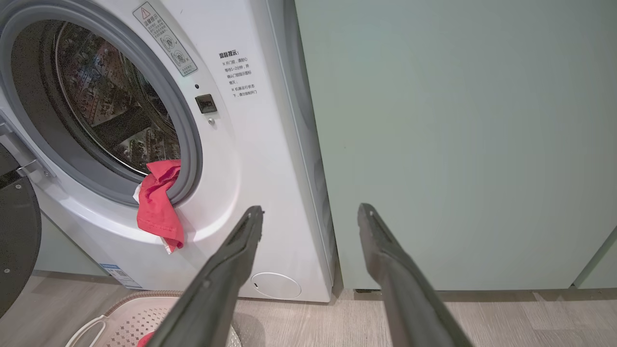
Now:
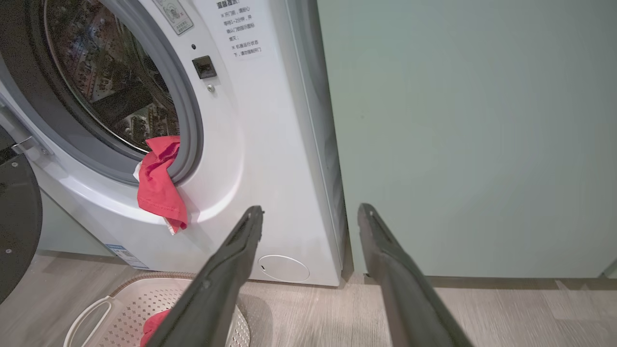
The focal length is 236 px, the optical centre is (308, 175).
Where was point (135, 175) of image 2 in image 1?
[134, 197]
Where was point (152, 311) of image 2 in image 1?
[145, 331]
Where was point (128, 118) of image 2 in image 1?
[127, 141]
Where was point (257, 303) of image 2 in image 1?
[250, 321]
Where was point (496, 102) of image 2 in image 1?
[458, 135]
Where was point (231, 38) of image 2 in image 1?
[231, 82]
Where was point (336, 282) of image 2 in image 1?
[327, 298]
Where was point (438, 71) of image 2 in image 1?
[407, 110]
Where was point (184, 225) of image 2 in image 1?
[180, 245]
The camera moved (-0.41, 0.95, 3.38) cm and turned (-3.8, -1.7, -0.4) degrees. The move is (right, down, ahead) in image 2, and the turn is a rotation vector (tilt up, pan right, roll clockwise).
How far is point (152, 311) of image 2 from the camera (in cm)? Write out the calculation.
In image 1: (145, 331)
Lens distortion: small
Without the rotation = (145, 331) rotated by (3.8, 1.7, 0.4) degrees = (160, 306)
Disparity in x = 160 − 152 = 8 px, too small to triangulate
Depth by eye ≈ 49.9 cm
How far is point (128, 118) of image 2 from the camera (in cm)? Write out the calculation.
In image 1: (127, 141)
Lens distortion: small
Without the rotation = (127, 141) rotated by (3.8, 1.7, 0.4) degrees = (136, 125)
Disparity in x = 136 − 128 = 8 px, too small to triangulate
Depth by eye ≈ 56.2 cm
